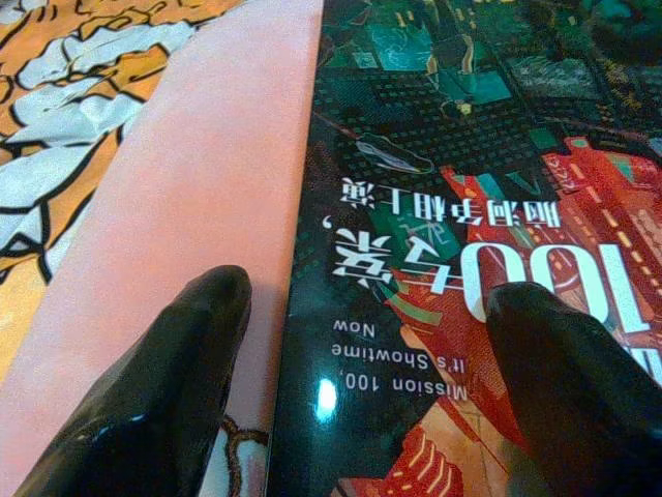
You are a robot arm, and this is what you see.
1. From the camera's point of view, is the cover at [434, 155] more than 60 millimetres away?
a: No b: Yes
b
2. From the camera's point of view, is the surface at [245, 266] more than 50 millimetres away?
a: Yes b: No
a
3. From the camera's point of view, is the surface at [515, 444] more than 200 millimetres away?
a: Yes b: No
b
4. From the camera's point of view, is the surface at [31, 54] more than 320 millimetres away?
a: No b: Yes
b
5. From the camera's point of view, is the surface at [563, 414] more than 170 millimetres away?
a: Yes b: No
b
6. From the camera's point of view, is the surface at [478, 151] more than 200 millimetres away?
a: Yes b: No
b
